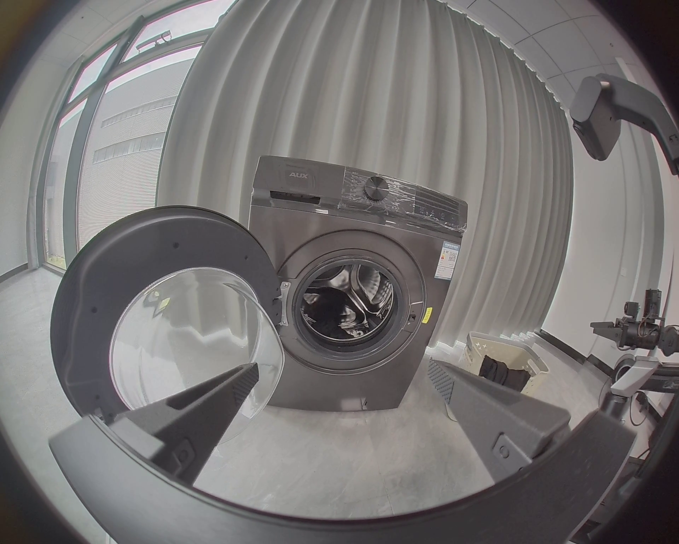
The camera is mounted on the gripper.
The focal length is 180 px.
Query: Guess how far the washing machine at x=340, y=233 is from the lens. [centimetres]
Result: ~45 cm.
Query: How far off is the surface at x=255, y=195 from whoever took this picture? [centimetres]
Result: ~40 cm.
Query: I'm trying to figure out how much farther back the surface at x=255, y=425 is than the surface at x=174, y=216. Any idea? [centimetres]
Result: ~32 cm.
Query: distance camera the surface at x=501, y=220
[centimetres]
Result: ~96 cm.
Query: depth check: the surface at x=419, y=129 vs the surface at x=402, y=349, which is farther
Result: The surface at x=419, y=129.
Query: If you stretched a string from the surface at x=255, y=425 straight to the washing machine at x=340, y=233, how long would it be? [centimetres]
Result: ~71 cm.
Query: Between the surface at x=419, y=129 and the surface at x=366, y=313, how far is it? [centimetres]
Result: ~96 cm.
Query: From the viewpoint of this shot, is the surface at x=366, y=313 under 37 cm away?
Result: No.
